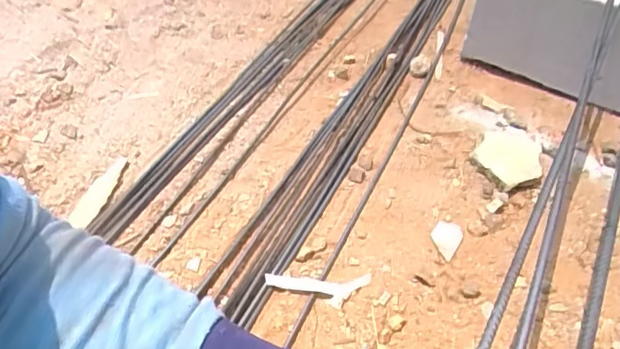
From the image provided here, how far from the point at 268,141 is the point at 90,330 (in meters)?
0.659

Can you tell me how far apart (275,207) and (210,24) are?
50.0 cm

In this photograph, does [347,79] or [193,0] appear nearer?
[347,79]

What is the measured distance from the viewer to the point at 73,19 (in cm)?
103.2

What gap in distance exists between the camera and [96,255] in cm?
26.7

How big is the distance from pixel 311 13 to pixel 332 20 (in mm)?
48

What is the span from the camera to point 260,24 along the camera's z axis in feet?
3.650

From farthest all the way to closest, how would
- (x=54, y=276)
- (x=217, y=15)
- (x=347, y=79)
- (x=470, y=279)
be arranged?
(x=217, y=15), (x=347, y=79), (x=470, y=279), (x=54, y=276)

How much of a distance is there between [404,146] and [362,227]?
0.666 feet

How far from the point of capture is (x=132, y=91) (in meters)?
0.926

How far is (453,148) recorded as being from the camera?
90.8cm

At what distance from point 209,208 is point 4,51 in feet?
1.737

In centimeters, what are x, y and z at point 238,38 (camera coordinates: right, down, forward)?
(-14.9, -28.4, 107.3)

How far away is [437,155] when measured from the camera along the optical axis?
0.901 metres

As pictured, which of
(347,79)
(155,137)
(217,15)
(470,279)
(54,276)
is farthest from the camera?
(217,15)

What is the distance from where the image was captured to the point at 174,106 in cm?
91.2

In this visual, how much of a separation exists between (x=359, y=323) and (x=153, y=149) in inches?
17.47

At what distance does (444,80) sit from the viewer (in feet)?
3.353

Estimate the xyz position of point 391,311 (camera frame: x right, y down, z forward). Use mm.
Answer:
(110, 185, 691)

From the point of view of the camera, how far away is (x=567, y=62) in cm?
102.5

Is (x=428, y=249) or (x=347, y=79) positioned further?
(x=347, y=79)

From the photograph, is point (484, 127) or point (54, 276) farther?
point (484, 127)

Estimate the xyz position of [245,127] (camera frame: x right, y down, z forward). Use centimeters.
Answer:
(-11.4, -8.4, 90.5)
